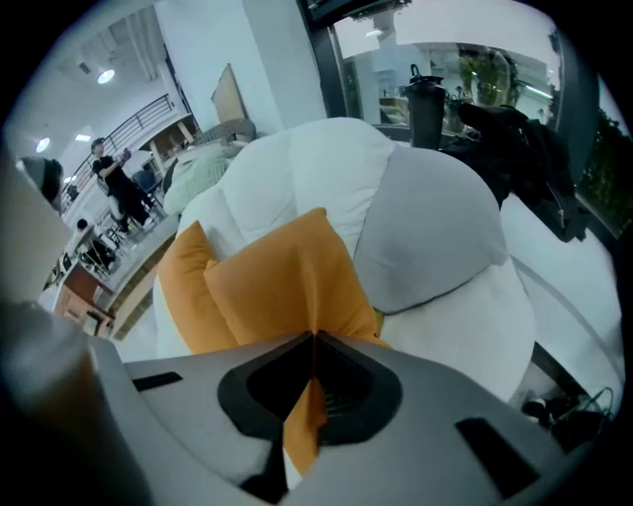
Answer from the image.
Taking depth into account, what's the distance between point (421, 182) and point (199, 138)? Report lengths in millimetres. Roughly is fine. about 1055 mm
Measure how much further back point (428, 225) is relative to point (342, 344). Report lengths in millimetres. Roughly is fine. about 106 mm
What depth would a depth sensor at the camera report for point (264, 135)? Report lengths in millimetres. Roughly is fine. about 617 mm
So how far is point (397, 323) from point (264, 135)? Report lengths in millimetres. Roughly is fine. about 935 mm
